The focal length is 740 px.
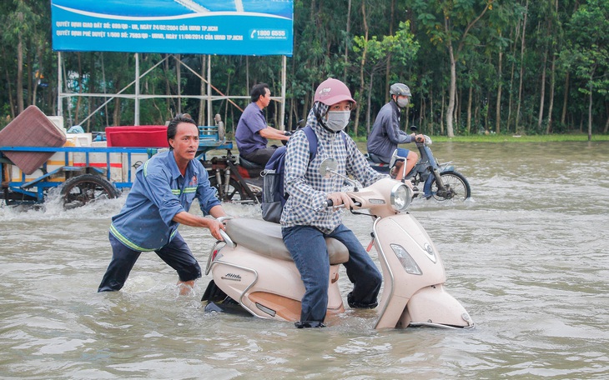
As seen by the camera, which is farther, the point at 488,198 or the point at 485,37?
the point at 485,37

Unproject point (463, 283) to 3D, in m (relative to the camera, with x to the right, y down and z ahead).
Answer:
(1.32, 0.78, 6.13)

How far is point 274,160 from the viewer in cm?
478

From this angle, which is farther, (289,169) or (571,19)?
(571,19)

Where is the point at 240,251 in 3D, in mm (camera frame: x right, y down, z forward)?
(-416, 399, 4801)

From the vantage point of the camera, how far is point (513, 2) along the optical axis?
2691 cm

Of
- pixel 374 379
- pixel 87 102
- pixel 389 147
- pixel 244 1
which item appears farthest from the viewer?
pixel 87 102

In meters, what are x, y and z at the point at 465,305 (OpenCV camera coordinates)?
(1.18, 0.85, 5.43)

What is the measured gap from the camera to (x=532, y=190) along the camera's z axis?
12.6 m

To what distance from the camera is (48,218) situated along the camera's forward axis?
31.7ft

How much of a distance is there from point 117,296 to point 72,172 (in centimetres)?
496

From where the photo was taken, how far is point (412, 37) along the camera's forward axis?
2728cm

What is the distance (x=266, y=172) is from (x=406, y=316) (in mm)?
1267

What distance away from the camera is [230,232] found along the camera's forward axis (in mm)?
4816

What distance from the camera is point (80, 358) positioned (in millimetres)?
4191

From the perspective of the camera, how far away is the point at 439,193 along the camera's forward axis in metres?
11.1

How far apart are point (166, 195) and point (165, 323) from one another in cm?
92

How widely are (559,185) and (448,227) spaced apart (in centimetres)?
504

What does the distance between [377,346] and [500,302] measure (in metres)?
1.57

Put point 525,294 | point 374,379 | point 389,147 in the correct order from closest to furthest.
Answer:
point 374,379, point 525,294, point 389,147

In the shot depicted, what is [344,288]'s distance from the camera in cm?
609

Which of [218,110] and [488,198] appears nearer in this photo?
[488,198]

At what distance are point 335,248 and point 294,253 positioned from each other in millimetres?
285
